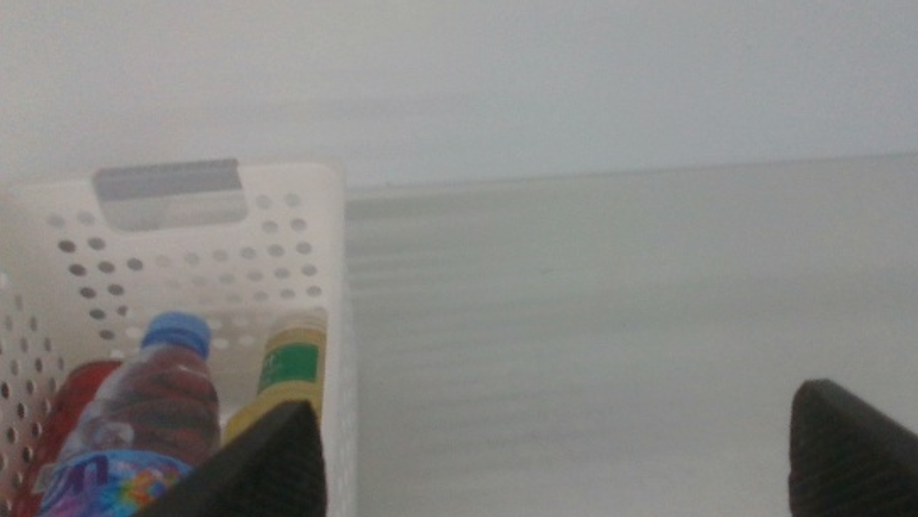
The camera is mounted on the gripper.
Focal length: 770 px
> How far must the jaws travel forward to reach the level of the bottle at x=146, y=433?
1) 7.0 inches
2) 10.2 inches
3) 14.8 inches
1
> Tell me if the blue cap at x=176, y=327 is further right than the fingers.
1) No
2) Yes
1
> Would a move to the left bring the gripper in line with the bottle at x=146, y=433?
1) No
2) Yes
2
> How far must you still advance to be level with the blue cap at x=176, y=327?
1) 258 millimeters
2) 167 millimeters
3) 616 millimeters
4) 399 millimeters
1
